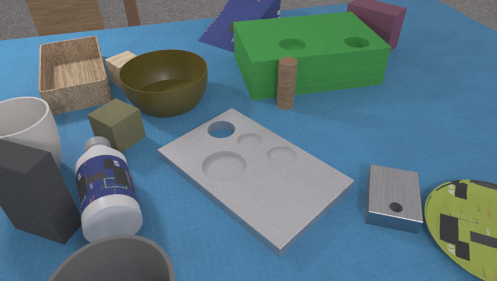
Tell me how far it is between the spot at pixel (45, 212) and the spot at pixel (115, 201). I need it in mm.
64 millimetres
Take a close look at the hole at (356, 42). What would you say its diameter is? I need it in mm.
39 millimetres
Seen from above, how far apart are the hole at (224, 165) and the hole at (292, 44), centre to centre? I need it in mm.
237 millimetres
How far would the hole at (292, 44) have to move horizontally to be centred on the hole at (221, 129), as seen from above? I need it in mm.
180 millimetres
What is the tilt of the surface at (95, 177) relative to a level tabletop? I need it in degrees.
11 deg
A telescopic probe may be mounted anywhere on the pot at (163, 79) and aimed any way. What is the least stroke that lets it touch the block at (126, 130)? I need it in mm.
22 millimetres
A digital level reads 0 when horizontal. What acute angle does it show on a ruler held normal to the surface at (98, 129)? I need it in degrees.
0 deg
